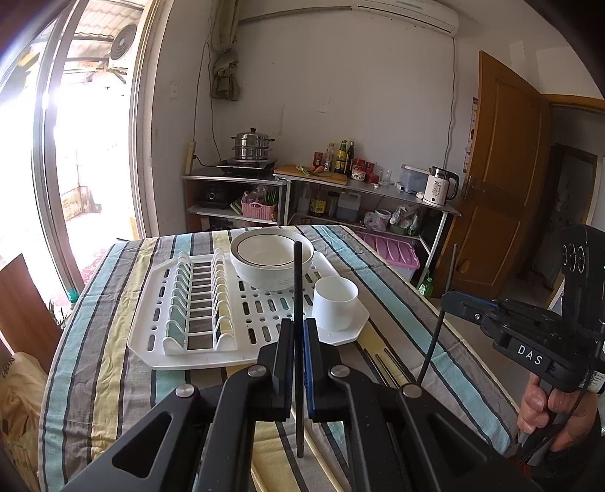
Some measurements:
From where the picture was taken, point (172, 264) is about 18 in away.
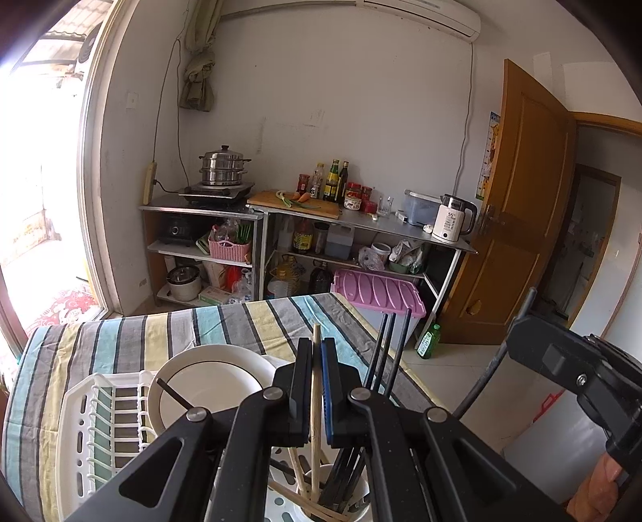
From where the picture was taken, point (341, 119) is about 49 in away.
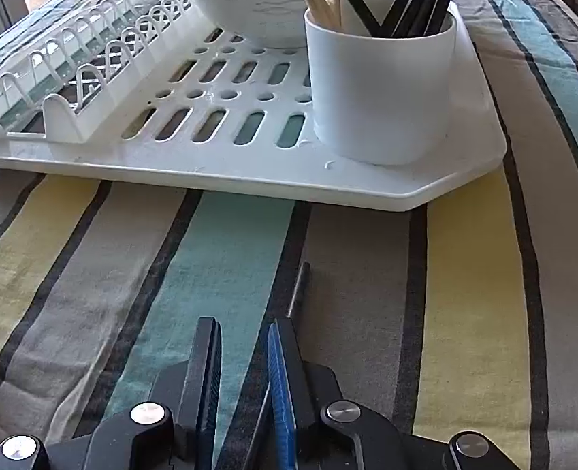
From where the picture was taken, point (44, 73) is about 11 in away.
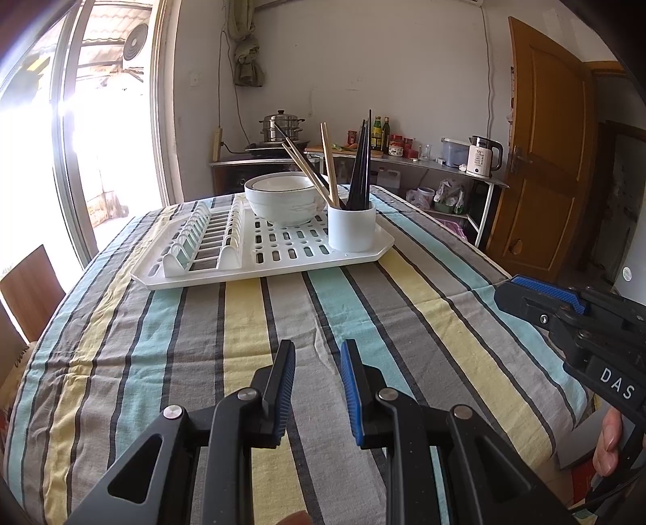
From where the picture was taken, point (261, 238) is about 15 in away.
